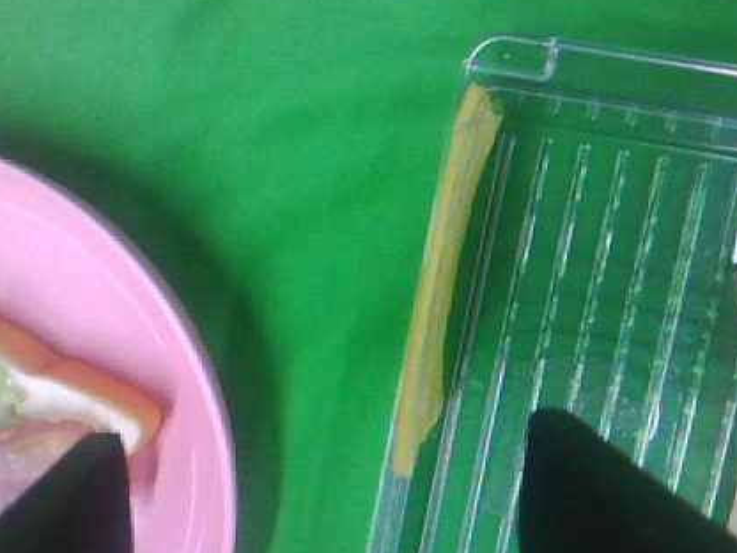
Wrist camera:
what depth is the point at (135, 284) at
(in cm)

In camera coordinates, the point at (135, 284) has a depth of 25.9 cm.

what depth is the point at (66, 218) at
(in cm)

In camera coordinates, the point at (66, 218) has a depth of 25.3 cm.

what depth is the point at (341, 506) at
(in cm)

In camera coordinates, the point at (341, 506) has a depth of 27.8 cm.

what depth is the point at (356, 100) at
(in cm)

In camera coordinates, the point at (356, 100) has a depth of 26.3 cm.

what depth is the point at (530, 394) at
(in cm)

In camera coordinates, the point at (530, 394) has a depth of 27.0 cm.

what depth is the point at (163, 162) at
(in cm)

In camera coordinates, the point at (163, 162) has a depth of 26.9 cm.

